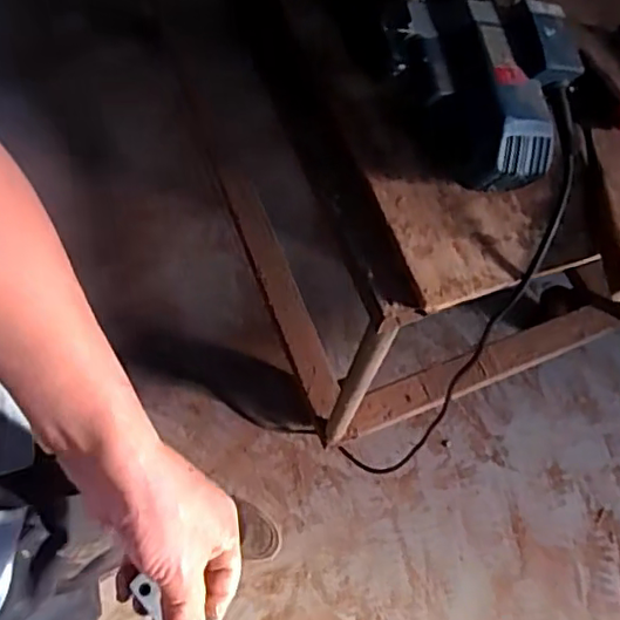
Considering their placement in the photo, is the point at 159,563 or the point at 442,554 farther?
the point at 442,554

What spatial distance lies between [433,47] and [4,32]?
4.915 ft

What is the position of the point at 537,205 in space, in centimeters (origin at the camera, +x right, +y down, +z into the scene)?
(23.9, -11.0, 69.6)

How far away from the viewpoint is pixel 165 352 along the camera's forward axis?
139.3 cm

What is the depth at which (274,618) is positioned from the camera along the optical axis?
3.933 feet

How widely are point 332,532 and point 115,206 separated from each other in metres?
0.815

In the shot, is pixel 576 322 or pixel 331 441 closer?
pixel 331 441

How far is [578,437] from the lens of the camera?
1335mm

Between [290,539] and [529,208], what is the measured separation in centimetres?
79.9

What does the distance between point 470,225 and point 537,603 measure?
32.79 inches

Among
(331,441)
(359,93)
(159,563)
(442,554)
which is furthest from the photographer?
(442,554)

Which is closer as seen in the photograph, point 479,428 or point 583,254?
point 583,254

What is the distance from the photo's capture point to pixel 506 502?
1.291 meters

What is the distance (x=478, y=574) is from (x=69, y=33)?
157.4 cm

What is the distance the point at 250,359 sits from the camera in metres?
1.372

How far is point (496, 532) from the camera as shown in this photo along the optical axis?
4.160 feet

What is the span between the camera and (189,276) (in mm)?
1449

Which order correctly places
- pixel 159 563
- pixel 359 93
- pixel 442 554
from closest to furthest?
1. pixel 159 563
2. pixel 359 93
3. pixel 442 554

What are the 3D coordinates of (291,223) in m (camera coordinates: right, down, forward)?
(-0.042, -0.200, 1.526)

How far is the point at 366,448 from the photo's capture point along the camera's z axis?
4.107ft

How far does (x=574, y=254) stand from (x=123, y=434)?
48.6 cm

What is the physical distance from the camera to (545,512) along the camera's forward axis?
128.5cm

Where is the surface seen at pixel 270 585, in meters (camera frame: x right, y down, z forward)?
(-0.068, 0.472, 1.219)
